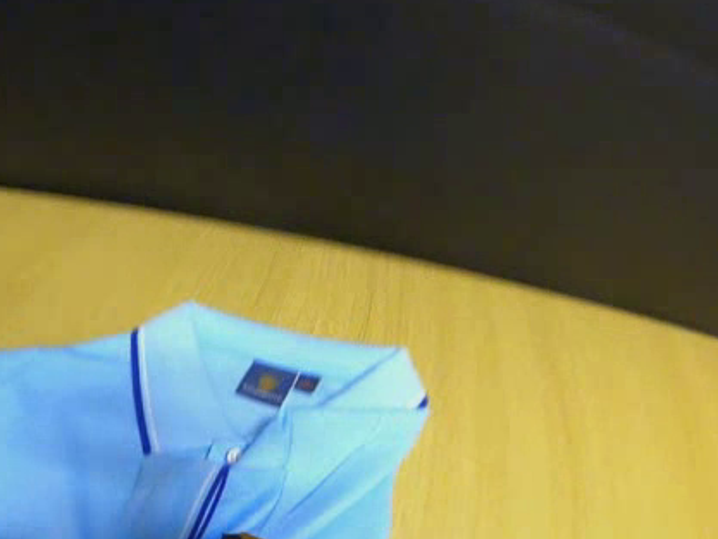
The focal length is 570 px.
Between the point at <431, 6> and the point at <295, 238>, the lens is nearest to the point at <431, 6>.
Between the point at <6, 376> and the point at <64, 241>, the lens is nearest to the point at <6, 376>.
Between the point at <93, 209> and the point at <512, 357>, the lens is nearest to the point at <512, 357>.
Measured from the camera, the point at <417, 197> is 404 millimetres away.
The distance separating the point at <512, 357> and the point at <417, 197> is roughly 141 millimetres.
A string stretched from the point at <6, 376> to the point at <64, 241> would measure 170 millimetres.
